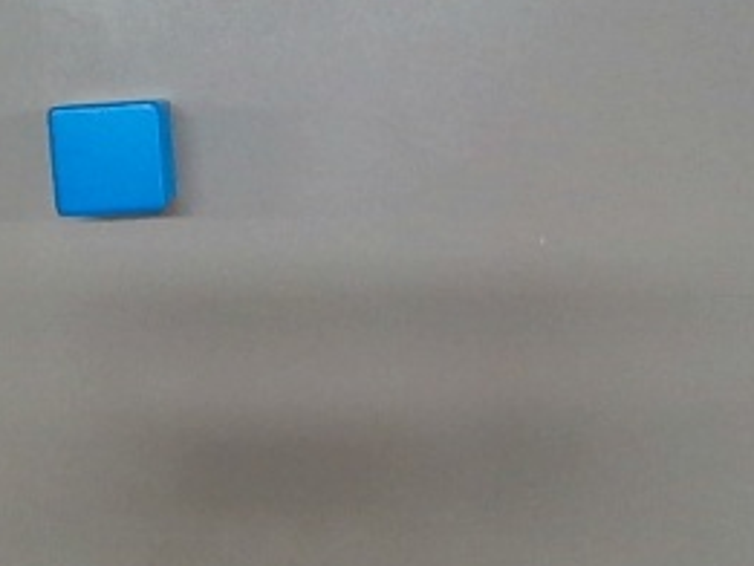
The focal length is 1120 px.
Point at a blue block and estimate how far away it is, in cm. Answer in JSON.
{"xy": [114, 151], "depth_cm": 50.5}
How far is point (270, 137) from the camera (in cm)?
54.9
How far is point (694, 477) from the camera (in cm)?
57.6
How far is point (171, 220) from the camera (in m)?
0.56
